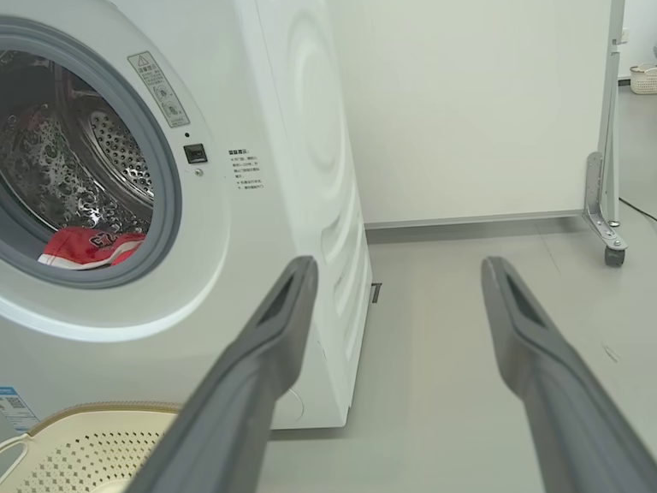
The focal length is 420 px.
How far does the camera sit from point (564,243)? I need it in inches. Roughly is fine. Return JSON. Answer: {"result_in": 42}
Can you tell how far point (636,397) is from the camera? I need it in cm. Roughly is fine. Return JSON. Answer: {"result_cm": 62}
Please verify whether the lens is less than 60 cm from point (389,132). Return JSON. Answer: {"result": false}
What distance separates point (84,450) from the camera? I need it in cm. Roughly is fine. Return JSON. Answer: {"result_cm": 65}
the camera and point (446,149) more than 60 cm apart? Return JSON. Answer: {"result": true}
